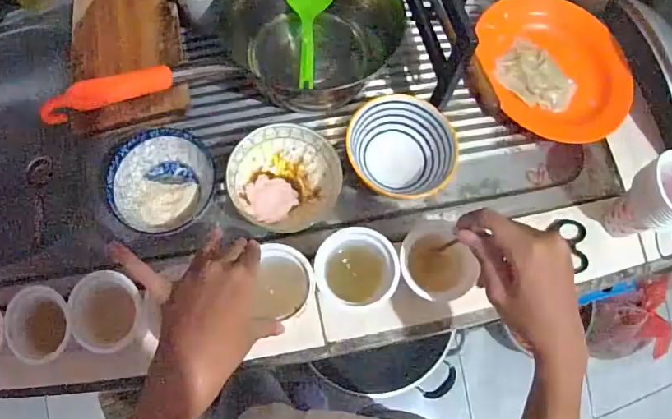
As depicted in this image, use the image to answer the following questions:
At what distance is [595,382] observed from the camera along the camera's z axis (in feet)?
4.336

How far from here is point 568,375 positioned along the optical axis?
0.331m

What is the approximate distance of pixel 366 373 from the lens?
121.6 centimetres

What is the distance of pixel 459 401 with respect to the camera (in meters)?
1.297

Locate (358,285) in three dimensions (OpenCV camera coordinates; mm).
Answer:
(20, 68, 453)

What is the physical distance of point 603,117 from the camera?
1.900 ft

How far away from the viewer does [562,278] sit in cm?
32.1

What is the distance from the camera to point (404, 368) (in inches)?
46.76

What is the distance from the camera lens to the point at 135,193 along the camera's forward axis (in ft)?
1.649

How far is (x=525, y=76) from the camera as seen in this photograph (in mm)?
595

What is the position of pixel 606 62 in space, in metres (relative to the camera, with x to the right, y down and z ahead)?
(0.363, -0.194, 0.585)

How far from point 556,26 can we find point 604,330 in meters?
1.037

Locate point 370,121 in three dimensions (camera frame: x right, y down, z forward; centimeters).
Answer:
(3.7, -9.2, 52.4)

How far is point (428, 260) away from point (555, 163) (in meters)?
0.232
